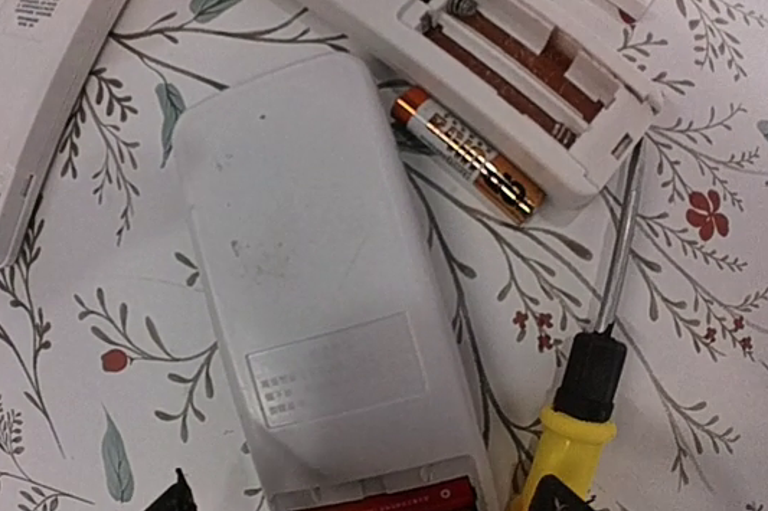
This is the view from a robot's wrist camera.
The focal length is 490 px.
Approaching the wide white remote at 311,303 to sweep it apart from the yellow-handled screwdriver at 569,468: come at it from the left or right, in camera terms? right
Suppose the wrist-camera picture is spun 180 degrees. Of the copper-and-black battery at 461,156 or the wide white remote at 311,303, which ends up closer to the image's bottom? the copper-and-black battery
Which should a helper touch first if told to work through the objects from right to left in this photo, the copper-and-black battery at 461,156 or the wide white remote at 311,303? the copper-and-black battery
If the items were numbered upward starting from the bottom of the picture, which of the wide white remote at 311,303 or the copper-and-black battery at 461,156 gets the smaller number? the wide white remote
